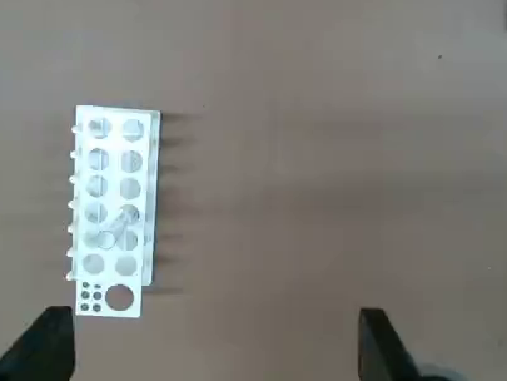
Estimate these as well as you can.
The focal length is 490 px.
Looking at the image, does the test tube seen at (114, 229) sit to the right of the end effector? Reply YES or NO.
NO
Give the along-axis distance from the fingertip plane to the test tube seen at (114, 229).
14 in
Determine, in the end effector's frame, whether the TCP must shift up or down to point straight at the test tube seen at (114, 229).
down
